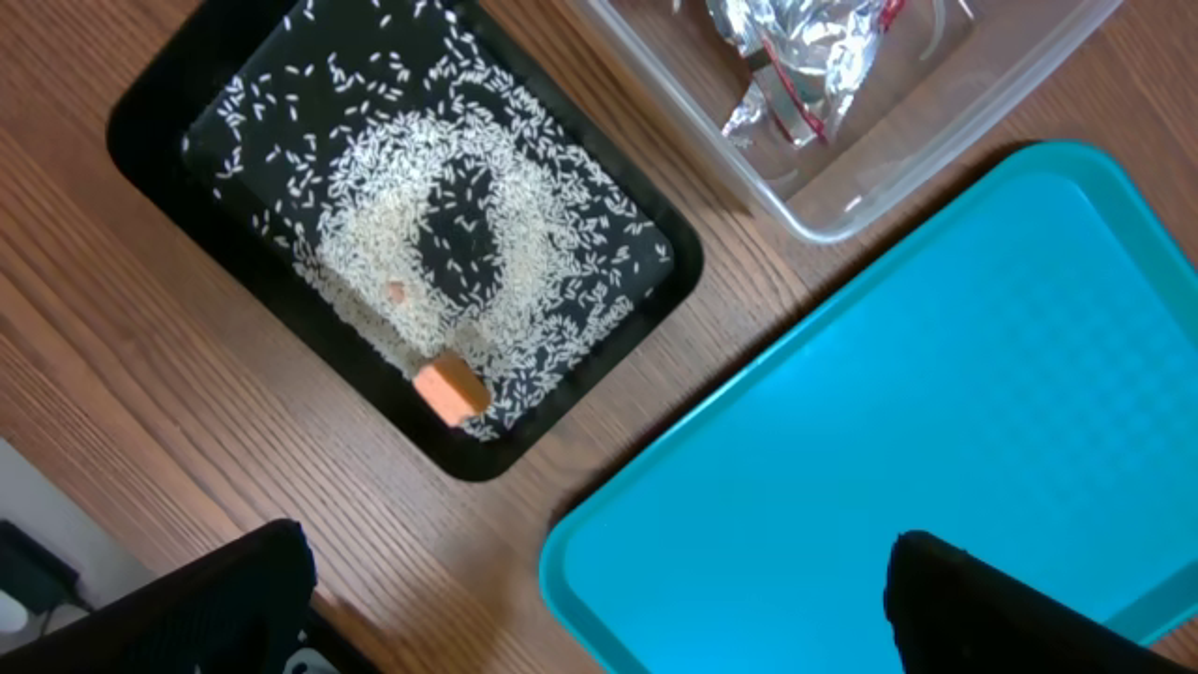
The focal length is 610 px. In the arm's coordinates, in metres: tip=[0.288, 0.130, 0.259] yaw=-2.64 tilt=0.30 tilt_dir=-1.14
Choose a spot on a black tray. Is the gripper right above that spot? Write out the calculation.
Black tray: at (478, 459)
Where the gripper would land: (589, 327)
Gap right in the picture: about -0.066 m
Gap up in the picture: about -0.080 m
Picture right, in the arm's axes = (cos(yaw), sin(yaw)) = (cos(-2.64), sin(-2.64)) = (-0.877, -0.481)
Picture up, in the arm's axes = (-sin(yaw), cos(yaw)) = (0.481, -0.877)
Move = gap right * picture right + gap up * picture up = -0.066 * (-0.877, -0.481) + (-0.080) * (0.481, -0.877) = (0.019, 0.102) m
Goal = tip + move = (0.288, 0.130) + (0.019, 0.102) = (0.307, 0.232) m
Length of the move = sqrt(0.019^2 + 0.102^2) = 0.104 m
Lined up (within 0.02 m)? 0.104 >= 0.02, so no
